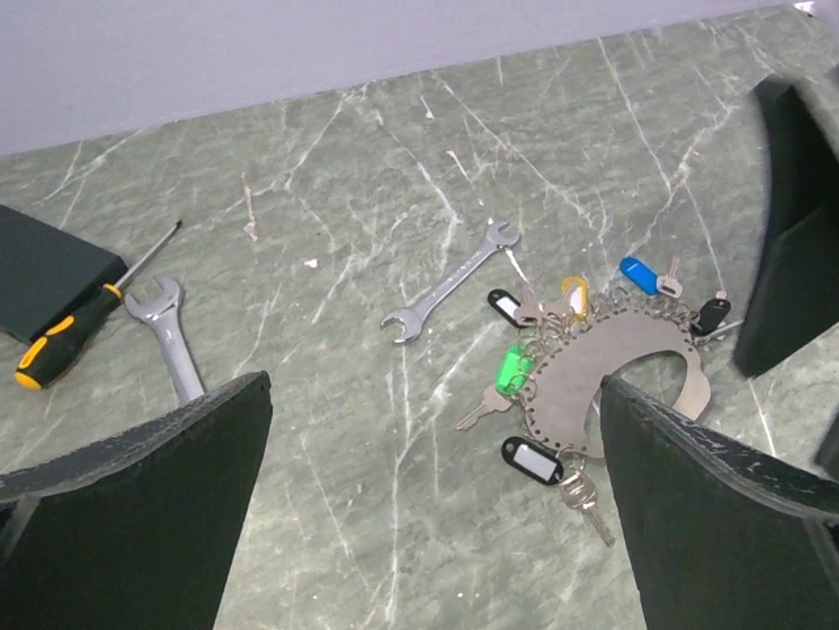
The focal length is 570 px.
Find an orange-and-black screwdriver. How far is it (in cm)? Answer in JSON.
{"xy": [51, 355], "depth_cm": 44.5}
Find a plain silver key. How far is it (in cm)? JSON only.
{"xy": [494, 403], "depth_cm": 45.0}
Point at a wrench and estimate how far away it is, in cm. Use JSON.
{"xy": [410, 314], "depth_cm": 49.5}
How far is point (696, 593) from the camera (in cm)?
8.8
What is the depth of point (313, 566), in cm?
37.9
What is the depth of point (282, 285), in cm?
51.7
